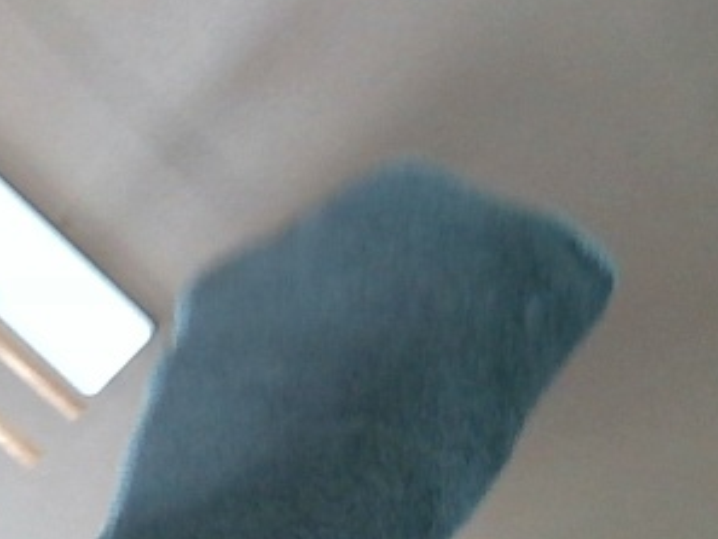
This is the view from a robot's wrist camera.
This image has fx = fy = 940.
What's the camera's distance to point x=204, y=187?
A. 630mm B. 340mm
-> A.
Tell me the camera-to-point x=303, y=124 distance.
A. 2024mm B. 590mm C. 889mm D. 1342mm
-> B.
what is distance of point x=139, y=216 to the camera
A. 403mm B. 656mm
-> B.
